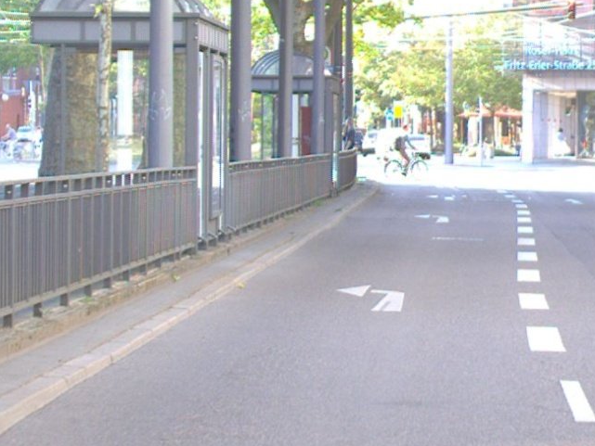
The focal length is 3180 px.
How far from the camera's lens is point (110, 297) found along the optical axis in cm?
2520

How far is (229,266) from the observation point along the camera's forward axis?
33.8m

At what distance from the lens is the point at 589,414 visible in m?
18.5

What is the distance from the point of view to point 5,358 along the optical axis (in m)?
19.1

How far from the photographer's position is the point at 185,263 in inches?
1216

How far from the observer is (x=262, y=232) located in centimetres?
4062

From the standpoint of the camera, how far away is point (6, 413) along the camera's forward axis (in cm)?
1685

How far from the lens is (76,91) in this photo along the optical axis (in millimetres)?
40617

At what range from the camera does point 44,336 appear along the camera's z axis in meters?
20.9
